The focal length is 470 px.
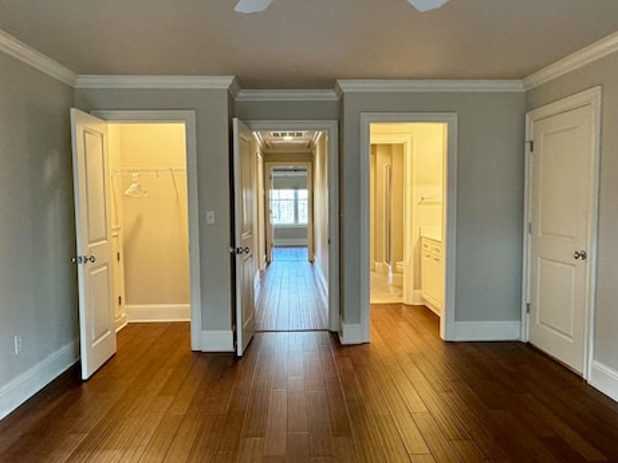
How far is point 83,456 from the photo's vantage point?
7.95 feet

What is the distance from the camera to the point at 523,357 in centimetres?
382

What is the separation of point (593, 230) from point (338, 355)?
2155 mm

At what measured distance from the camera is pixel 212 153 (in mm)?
4075

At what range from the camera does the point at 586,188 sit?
11.0 feet

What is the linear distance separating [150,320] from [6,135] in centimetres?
270

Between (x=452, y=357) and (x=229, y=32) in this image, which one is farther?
(x=452, y=357)

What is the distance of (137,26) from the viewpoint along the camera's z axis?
9.14 feet

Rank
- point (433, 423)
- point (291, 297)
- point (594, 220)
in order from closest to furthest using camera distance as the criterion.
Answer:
point (433, 423) → point (594, 220) → point (291, 297)

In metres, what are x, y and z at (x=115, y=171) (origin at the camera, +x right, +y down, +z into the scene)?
(-2.03, -0.63, 4.97)

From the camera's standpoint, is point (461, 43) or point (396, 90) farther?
point (396, 90)

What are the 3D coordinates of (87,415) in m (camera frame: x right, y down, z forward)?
(-1.36, 1.14, 2.90)

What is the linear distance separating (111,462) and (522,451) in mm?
2101

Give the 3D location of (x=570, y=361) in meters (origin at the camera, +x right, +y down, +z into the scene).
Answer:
(2.00, 1.00, 3.53)

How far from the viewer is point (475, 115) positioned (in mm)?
4166

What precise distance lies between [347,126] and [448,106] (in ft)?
3.02

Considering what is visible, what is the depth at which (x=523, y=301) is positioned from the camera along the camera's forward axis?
13.9ft

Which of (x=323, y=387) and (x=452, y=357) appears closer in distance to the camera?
(x=323, y=387)

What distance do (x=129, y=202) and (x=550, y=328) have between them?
169 inches

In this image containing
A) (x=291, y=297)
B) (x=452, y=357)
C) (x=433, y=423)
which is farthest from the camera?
(x=291, y=297)

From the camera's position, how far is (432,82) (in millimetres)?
4074

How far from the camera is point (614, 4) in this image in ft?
8.20

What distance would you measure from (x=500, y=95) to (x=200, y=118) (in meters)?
2.66
